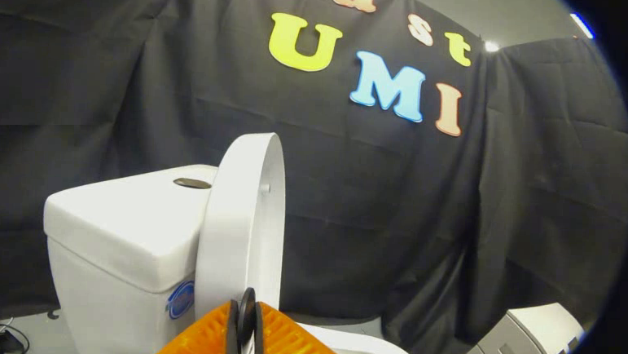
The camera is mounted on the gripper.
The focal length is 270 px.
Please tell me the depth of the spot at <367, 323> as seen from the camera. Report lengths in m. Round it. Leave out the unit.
1.13
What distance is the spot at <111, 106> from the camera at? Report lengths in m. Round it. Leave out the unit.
0.74
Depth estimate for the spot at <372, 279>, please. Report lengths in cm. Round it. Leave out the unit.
114
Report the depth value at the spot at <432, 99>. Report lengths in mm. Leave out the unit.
1207
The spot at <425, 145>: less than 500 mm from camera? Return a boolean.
False
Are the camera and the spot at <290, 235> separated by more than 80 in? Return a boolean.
False
